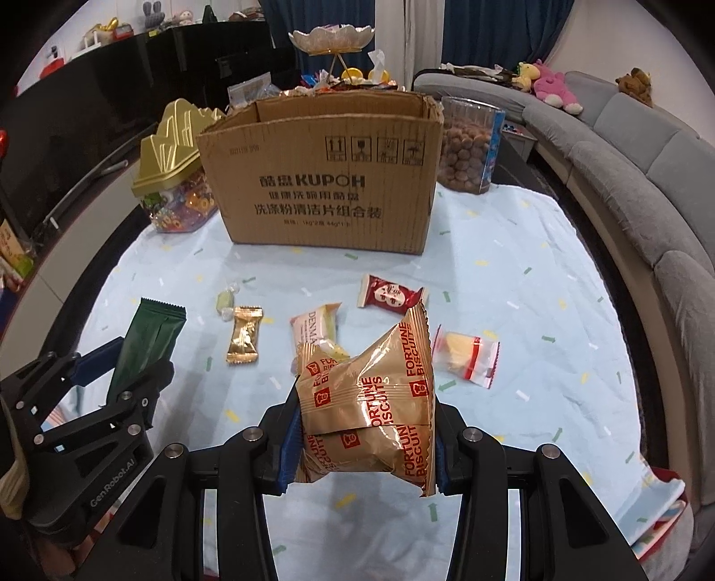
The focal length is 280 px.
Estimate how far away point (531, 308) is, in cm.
24.7
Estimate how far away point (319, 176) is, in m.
0.23
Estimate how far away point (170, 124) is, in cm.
25.8
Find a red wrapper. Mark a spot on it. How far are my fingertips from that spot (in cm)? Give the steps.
Where the fingertips would meet: at (364, 383), depth ≈ 12.9 cm
Red wrapper: at (388, 295), depth ≈ 24.1 cm
Forward = object depth - fingertip depth = 24.1 - 12.9 = 11.2 cm
Right of the fingertips ≈ 2.2 cm
Down from the fingertips ≈ -4.7 cm
Total distance = sqrt(forward^2 + right^2 + down^2) = sqrt(11.2^2 + 2.2^2 + (-4.7)^2) = 12.3 cm
